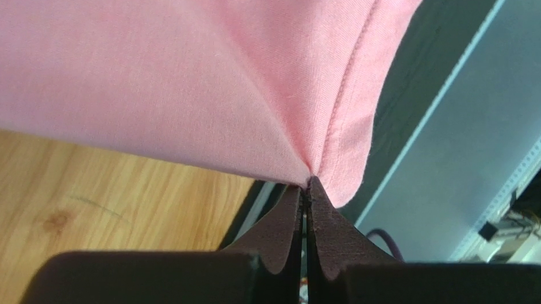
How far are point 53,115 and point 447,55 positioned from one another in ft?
0.94

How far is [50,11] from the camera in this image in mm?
147

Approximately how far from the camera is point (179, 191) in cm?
24.7

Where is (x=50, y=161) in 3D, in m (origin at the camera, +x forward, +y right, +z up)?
(0.195, -0.108, -0.004)

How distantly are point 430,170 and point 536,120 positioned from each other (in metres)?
0.23

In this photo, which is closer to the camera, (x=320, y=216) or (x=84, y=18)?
(x=320, y=216)

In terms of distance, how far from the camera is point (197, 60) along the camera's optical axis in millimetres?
147

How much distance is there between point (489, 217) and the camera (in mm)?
623

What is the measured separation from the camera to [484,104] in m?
0.38

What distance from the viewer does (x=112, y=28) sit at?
0.15 meters

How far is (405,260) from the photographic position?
515 millimetres

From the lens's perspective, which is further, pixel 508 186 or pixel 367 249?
pixel 508 186

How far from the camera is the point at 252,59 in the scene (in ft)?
0.47

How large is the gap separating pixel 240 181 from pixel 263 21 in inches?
5.82

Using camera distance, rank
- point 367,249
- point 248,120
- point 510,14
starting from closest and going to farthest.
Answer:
point 367,249, point 248,120, point 510,14

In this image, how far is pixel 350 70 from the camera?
13.9cm

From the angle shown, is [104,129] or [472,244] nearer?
[104,129]

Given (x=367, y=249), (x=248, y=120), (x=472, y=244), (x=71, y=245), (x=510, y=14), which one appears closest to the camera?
(x=367, y=249)

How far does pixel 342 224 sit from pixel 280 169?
1.85 inches

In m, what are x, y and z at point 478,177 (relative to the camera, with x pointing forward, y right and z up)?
(0.492, 0.289, -0.035)

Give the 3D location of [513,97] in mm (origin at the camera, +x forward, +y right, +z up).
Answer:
(410, 286, 63)

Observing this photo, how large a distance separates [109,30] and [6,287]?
0.17 meters

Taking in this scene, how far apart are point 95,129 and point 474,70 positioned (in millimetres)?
325
